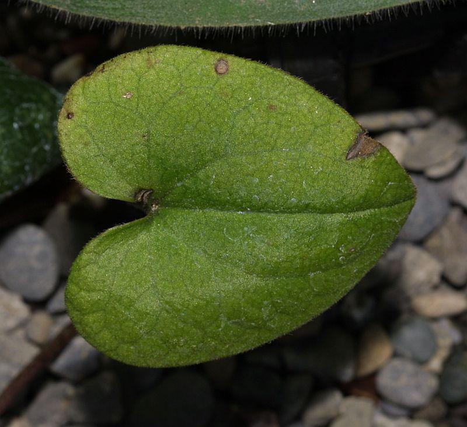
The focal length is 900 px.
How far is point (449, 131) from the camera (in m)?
0.186
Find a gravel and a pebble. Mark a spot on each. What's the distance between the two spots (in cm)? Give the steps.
Gravel: at (406, 383), depth ≈ 18.1 cm
Pebble: at (396, 119), depth ≈ 18.8 cm
Gap across the image ≈ 5.4 cm
Depth gap = 18.8 − 18.1 = 0.7 cm
Total distance = √(gap across the image² + depth gap²) = √(5.4² + 0.7²) = 5.4 cm
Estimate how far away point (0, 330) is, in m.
0.183
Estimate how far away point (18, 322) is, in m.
0.184
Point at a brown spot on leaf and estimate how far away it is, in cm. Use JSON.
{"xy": [362, 147], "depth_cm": 12.1}
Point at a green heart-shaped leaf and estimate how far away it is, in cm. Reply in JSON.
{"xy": [219, 204], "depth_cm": 12.5}
